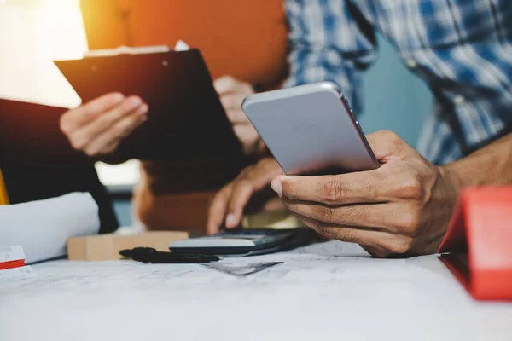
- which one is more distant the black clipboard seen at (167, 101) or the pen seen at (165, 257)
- The more distant is the black clipboard.
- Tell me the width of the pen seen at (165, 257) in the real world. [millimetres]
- I'd put it at 10 mm.
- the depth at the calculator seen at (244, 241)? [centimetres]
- About 69.8 cm.
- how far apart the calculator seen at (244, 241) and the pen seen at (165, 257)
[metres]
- Estimated: 0.080 m.
